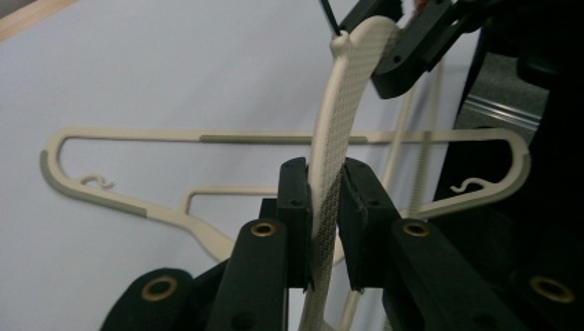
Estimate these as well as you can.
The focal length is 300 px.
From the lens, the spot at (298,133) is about 10.7 inches away.
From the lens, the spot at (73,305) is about 7.5 inches away.
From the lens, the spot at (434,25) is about 4.8 inches away.
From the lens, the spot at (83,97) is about 11.8 inches away.
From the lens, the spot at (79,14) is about 15.1 inches away.
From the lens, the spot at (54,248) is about 8.3 inches away.
